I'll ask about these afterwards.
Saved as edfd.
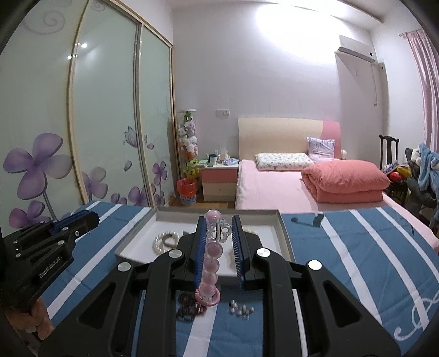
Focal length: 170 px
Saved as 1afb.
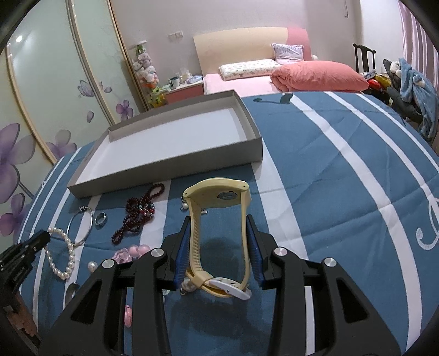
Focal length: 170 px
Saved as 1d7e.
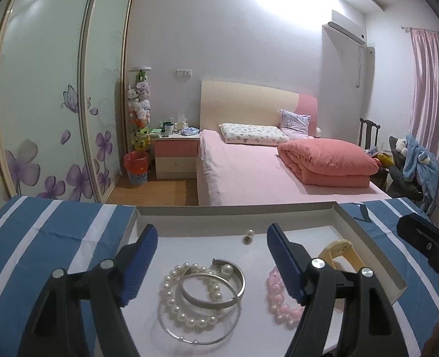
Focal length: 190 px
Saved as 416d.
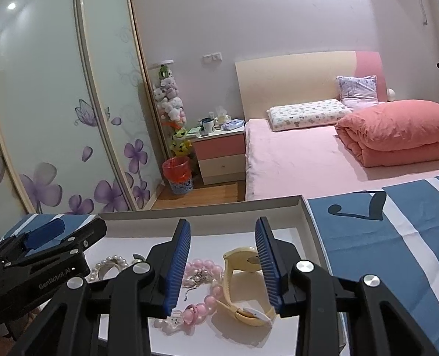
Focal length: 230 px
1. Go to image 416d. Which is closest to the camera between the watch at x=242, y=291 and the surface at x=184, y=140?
The watch at x=242, y=291
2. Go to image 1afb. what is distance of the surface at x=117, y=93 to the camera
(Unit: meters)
Approx. 1.408 meters
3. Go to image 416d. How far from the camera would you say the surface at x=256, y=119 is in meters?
Approx. 2.046 meters
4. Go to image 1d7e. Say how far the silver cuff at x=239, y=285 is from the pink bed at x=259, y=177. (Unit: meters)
Approx. 1.000 meters
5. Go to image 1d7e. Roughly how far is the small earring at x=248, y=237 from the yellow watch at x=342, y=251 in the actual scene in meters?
Approx. 0.130 meters
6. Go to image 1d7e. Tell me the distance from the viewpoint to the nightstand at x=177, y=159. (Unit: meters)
Approx. 1.834 meters
